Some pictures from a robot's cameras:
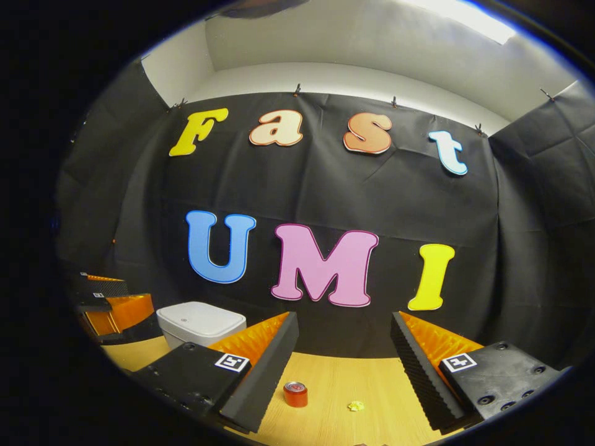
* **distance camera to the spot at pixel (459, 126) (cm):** 70
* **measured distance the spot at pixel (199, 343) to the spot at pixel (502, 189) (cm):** 135
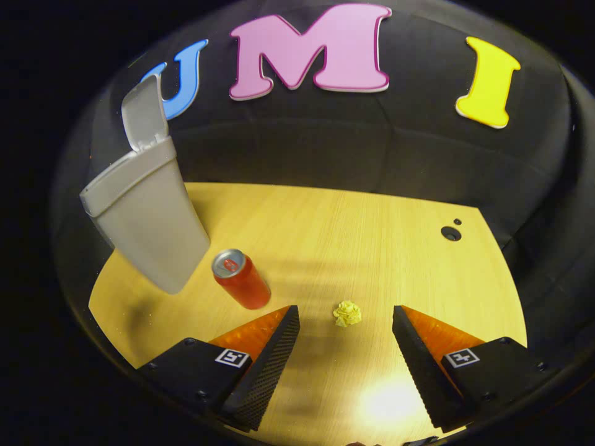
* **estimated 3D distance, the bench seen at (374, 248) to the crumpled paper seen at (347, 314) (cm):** 18
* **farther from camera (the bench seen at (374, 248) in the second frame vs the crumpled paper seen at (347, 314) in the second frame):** bench
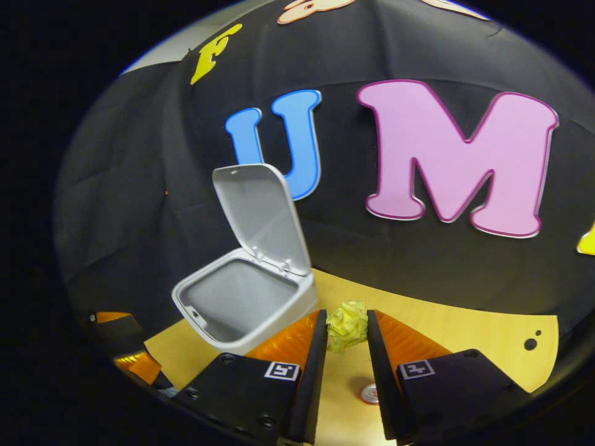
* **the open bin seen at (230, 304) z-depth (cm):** 39
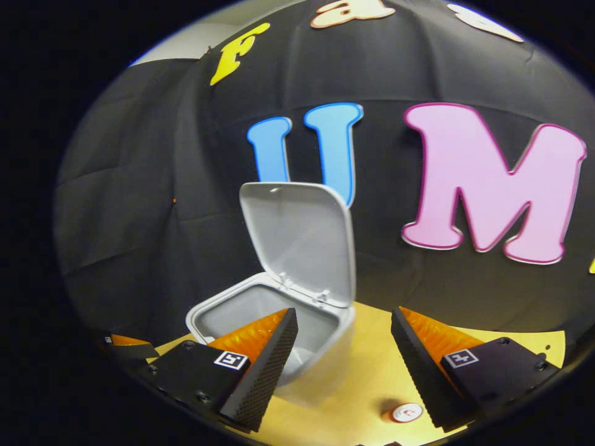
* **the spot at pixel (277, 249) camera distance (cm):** 30
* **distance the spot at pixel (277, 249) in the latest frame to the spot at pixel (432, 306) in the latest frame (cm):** 43
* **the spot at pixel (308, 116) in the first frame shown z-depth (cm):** 78
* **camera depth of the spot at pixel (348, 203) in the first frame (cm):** 67
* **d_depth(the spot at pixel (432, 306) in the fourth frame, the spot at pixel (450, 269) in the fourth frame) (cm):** 7
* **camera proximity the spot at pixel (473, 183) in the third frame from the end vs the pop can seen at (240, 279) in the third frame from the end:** pop can seen at (240, 279) in the third frame from the end
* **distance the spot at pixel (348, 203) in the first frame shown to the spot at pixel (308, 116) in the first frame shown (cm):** 51
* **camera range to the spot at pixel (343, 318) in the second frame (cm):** 26
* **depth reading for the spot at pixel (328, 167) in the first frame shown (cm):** 71
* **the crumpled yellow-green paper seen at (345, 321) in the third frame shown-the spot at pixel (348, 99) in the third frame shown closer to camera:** crumpled yellow-green paper seen at (345, 321) in the third frame shown
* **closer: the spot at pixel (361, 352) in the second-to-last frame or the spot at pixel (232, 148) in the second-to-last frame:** spot at pixel (361, 352) in the second-to-last frame
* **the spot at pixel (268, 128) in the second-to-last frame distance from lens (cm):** 45
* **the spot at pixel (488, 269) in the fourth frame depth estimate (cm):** 25
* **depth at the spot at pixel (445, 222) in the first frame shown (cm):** 60
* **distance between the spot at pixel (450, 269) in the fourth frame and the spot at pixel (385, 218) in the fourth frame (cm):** 20
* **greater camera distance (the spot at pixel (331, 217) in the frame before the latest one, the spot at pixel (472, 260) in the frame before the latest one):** spot at pixel (331, 217) in the frame before the latest one
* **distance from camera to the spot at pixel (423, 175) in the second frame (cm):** 42
